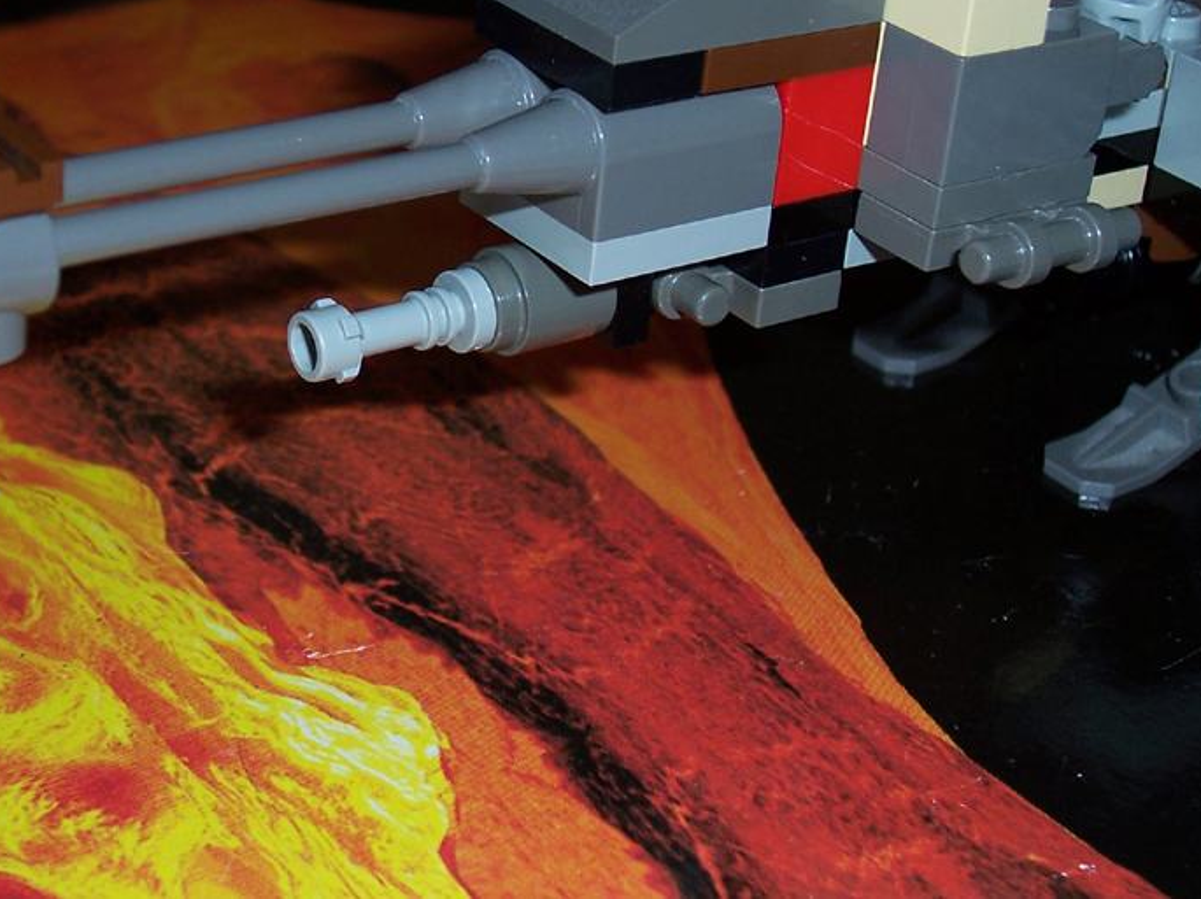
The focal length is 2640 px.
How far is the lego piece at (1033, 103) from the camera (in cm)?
19.3
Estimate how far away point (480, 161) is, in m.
0.17
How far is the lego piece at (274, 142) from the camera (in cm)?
17.8
